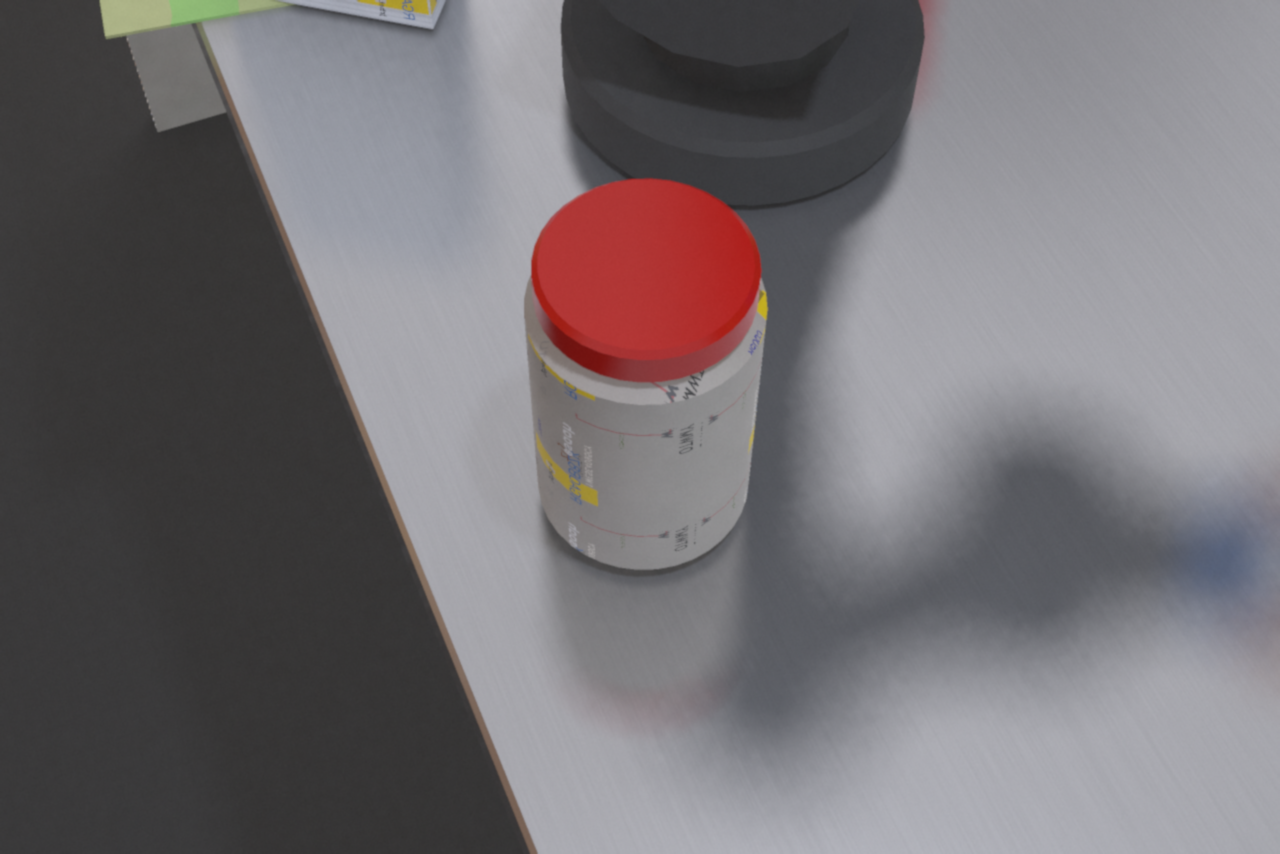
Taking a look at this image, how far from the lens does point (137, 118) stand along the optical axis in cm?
167.7

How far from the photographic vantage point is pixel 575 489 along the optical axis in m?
0.56

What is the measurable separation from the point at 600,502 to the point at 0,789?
36.15 inches

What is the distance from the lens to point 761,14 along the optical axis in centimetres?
60.5

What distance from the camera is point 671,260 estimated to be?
0.51m

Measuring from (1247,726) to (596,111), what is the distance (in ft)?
1.05

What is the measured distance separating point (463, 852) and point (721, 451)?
81.7 cm

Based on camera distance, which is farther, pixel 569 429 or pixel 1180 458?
pixel 1180 458

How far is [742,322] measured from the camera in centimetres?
49.9

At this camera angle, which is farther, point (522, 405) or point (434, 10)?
point (434, 10)

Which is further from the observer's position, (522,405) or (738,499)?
(522,405)

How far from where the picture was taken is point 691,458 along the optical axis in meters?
0.53

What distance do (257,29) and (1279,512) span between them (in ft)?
1.45

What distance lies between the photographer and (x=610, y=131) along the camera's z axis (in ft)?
2.21

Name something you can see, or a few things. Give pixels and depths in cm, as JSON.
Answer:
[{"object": "jar", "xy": [644, 370], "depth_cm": 49.4}]

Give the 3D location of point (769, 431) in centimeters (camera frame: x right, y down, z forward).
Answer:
(4.6, 0.2, 62.3)

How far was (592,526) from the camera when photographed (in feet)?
1.87

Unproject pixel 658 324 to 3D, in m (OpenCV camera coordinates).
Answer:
(0.005, -0.029, 0.494)
